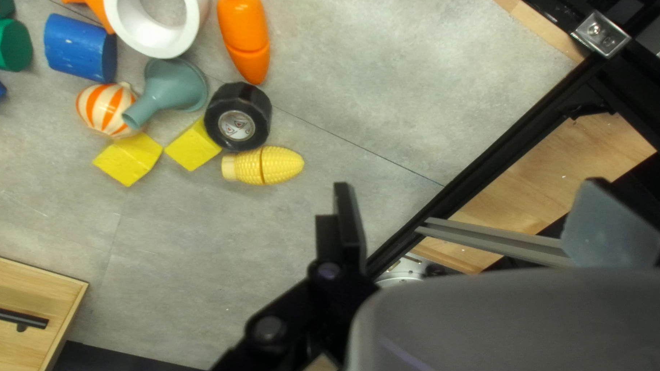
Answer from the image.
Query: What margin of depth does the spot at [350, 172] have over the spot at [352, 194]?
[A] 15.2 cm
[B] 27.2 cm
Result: B
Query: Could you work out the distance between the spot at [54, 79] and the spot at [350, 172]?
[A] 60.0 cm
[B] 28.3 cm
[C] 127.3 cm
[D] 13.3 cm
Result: B
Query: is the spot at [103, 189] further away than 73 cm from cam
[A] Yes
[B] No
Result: B
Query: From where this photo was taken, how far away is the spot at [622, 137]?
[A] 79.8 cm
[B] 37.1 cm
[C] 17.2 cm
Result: B
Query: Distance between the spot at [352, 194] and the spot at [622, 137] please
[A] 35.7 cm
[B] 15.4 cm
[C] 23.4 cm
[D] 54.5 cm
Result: A
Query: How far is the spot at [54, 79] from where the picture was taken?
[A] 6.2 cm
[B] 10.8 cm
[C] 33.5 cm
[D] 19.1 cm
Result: C
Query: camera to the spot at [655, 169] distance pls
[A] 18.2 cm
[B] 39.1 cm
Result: B
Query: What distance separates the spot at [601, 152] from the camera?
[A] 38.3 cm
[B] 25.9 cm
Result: A
